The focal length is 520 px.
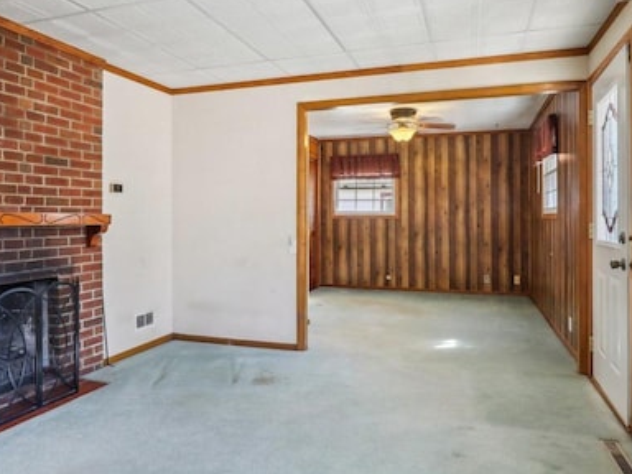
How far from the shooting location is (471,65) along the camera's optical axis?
13.3 ft

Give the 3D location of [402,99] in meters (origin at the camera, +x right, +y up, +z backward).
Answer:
(0.70, 1.12, -4.23)

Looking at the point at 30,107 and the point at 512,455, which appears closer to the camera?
the point at 512,455

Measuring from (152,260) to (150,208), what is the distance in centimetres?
48

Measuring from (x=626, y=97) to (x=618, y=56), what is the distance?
0.95 ft

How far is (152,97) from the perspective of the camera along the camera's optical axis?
4587mm

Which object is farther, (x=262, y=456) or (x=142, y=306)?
(x=142, y=306)

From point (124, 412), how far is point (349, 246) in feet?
18.7

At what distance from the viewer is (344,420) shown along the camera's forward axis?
3.03m

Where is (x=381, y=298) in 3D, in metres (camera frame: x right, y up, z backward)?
(0.90, -0.86, -7.37)

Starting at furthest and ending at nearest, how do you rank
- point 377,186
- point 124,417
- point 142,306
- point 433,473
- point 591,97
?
point 377,186, point 142,306, point 591,97, point 124,417, point 433,473

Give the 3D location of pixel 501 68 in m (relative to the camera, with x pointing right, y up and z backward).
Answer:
(1.41, 1.29, -3.99)

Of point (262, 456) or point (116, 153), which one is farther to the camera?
point (116, 153)

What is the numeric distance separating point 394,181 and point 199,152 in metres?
4.14

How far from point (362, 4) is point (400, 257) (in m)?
5.57

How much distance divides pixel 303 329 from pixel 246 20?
8.43 ft

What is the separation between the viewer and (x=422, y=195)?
8.08 meters

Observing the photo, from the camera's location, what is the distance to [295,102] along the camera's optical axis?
453cm

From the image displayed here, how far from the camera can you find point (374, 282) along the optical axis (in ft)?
27.3

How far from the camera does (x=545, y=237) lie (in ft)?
19.7

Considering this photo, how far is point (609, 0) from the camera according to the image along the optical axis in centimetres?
296

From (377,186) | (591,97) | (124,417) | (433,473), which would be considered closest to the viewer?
(433,473)

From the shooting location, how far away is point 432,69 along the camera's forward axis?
413cm
